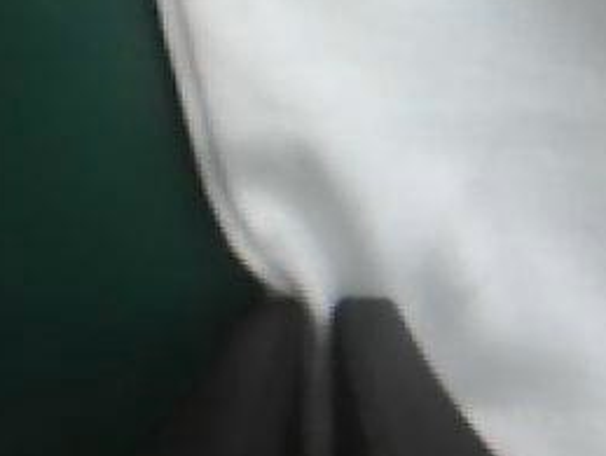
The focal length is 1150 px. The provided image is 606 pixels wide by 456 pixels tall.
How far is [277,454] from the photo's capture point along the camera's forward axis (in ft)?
0.299

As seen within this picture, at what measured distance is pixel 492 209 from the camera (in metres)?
0.118

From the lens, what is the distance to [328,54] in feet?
0.362

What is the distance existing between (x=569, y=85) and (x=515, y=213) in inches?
0.56

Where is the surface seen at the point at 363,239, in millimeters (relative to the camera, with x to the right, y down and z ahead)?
(6, 1, 114)

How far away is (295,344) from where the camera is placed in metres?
0.108

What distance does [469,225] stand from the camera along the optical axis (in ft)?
0.385

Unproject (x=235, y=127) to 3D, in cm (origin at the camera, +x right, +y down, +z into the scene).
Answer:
(-0.6, -0.9, 10.8)

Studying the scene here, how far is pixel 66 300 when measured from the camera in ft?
0.366

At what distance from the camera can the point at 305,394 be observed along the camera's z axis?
11.5cm

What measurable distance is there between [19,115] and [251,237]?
0.025 meters

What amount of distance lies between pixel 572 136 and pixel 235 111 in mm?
36

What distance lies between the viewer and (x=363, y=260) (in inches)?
4.53

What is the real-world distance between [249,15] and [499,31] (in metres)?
0.026

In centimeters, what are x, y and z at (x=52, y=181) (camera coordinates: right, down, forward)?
(-2.3, -0.4, 10.8)

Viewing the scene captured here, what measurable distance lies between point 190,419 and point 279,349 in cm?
1.4

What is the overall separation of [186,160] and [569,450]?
5.1 cm

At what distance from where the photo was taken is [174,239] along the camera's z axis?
0.112 meters
